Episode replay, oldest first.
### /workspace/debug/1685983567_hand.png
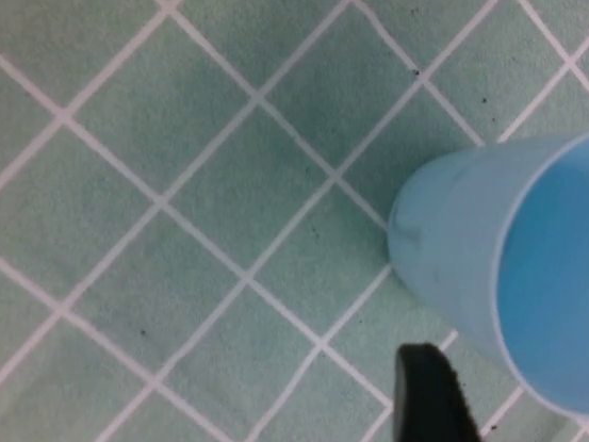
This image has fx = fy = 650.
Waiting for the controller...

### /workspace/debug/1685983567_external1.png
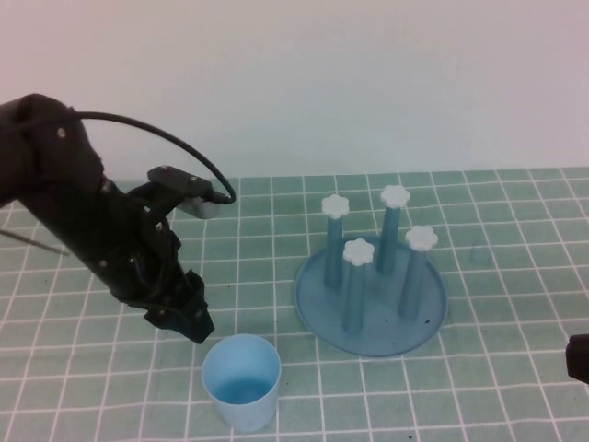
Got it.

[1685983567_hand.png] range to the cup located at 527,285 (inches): 9.2
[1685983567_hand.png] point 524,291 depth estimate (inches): 9.2
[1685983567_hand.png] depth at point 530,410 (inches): 10.5
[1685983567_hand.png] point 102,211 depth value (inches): 8.3
